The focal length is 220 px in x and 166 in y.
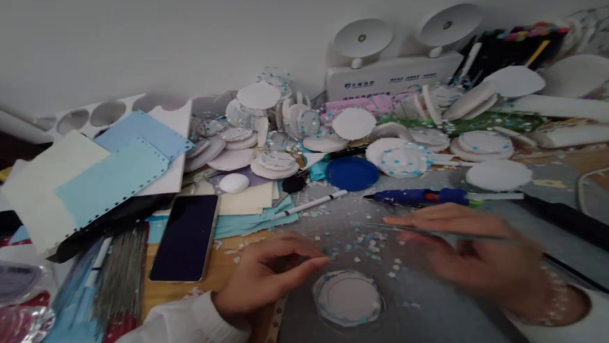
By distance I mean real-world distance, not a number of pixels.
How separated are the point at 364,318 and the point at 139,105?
0.57 m

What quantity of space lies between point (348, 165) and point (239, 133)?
21.5 cm

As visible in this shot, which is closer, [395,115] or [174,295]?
[174,295]

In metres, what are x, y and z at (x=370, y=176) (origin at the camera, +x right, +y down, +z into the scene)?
(0.105, 0.012, 0.372)

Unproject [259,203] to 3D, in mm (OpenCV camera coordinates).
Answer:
(-70, 66, 330)

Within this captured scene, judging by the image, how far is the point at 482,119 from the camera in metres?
0.43

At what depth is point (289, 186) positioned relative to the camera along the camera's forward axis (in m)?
0.36

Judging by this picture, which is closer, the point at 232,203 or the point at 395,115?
the point at 232,203

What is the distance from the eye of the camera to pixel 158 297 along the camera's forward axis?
24.0cm

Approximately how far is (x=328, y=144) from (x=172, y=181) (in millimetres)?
273

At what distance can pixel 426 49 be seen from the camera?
0.45 metres

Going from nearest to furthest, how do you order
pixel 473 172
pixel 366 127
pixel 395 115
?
pixel 473 172
pixel 366 127
pixel 395 115

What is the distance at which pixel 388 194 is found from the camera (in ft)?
0.98

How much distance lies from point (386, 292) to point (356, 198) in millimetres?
160

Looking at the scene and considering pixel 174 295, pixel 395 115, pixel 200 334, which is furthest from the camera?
pixel 395 115

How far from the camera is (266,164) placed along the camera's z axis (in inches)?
13.62

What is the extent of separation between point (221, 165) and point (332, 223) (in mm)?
212

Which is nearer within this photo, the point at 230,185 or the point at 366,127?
the point at 230,185

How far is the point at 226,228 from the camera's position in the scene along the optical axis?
1.020ft

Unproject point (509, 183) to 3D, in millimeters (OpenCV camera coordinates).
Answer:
(257, 22, 313)

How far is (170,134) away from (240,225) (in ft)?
0.79

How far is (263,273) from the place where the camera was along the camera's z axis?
0.20m

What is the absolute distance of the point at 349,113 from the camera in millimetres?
377
